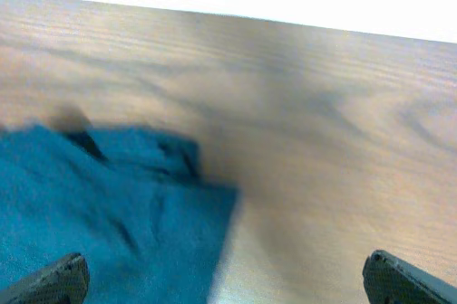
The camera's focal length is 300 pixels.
fingers to the garment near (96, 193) forward along the gripper's pointing direction: 14cm
the garment horizontal side vs hand: left
